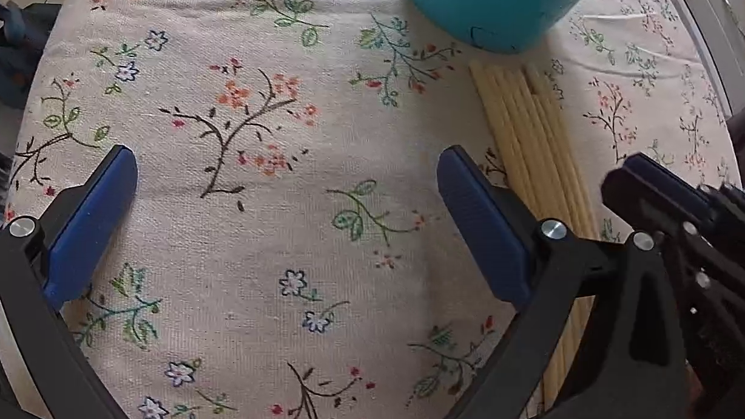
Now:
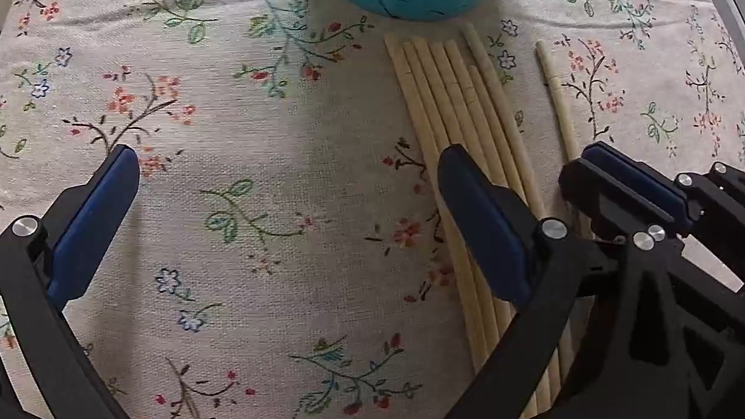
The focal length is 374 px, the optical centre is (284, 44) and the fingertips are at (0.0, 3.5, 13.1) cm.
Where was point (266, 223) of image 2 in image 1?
[389, 220]
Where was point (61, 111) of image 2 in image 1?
[157, 99]
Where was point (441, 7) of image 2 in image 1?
[518, 43]
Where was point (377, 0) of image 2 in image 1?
[468, 29]
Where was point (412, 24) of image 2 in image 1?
[489, 54]
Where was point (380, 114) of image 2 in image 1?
[471, 128]
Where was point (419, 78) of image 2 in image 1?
[500, 101]
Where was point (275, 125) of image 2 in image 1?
[390, 131]
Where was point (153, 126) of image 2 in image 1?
[274, 123]
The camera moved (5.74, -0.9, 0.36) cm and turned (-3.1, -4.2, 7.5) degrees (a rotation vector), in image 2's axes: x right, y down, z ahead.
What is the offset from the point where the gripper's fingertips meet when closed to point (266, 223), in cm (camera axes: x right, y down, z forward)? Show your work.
Same point in image 1: (389, 220)
Lens distortion: too large to triangulate
Estimated depth ~ 11.1 cm
Right of the camera ~ -0.6 cm
Down from the camera ~ 5.8 cm
Offset = (right, down, depth) - fingertips = (-0.6, 5.8, 11.1) - (0.0, 3.5, 13.1) = (-0.6, 2.3, -2.0) cm
If I closed now, would that point be between the fingertips? maybe
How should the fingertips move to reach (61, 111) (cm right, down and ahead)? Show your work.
Same point in image 1: (157, 99)
Lens distortion: too large to triangulate
Estimated depth ~ 13.2 cm
Right of the camera ~ -9.2 cm
Down from the camera ~ 2.8 cm
Offset = (right, down, depth) - fingertips = (-9.2, 2.8, 13.2) - (0.0, 3.5, 13.1) = (-9.2, -0.7, 0.1) cm
If I closed now, would that point be between the fingertips? no
